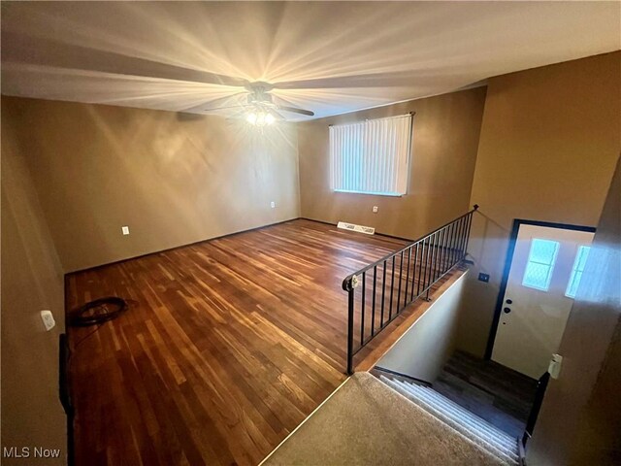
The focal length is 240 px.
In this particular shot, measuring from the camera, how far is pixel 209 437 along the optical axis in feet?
4.85

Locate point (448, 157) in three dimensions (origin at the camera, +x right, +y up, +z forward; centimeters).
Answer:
(219, 119, 377)

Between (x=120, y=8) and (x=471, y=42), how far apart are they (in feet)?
7.91

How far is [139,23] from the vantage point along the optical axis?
1473mm

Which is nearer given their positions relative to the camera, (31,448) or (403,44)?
(31,448)

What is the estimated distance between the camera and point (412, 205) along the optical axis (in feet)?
14.3

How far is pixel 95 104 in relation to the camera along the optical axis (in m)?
3.43

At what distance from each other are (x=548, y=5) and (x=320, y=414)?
9.59 ft

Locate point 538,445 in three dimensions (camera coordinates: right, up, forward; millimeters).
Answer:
(1286, -1198, 1343)

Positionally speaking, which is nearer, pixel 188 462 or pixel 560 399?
pixel 560 399

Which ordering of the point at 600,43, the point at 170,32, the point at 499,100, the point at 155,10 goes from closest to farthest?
the point at 155,10 → the point at 170,32 → the point at 600,43 → the point at 499,100

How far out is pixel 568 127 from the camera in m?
2.51

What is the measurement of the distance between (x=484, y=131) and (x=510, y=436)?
355 cm

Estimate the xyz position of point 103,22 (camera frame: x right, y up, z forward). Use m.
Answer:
(-1.26, 1.28, 1.44)

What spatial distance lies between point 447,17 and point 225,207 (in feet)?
14.8

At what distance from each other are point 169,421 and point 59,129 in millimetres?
4005

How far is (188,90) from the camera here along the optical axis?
2.88 meters

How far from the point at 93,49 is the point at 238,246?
329 cm

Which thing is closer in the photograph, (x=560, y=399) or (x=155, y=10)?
(x=560, y=399)

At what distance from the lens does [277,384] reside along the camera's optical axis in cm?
179

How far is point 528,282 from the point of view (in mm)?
3035

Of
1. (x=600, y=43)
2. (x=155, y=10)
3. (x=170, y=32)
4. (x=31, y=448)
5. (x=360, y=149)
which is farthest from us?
(x=360, y=149)

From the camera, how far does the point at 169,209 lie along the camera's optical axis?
433 centimetres
